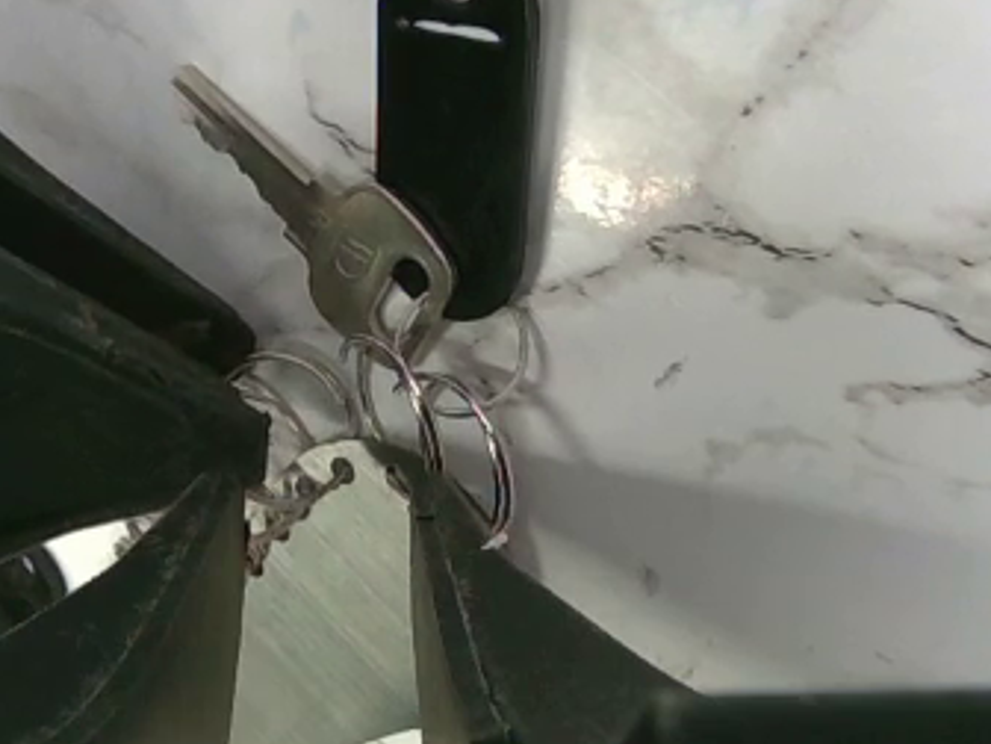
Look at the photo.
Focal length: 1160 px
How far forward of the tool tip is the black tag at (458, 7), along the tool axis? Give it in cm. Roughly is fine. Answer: 3 cm
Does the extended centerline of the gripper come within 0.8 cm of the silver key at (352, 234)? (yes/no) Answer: no
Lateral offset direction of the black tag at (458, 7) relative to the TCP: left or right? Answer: right
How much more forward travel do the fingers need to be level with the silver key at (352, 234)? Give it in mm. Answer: 30 mm
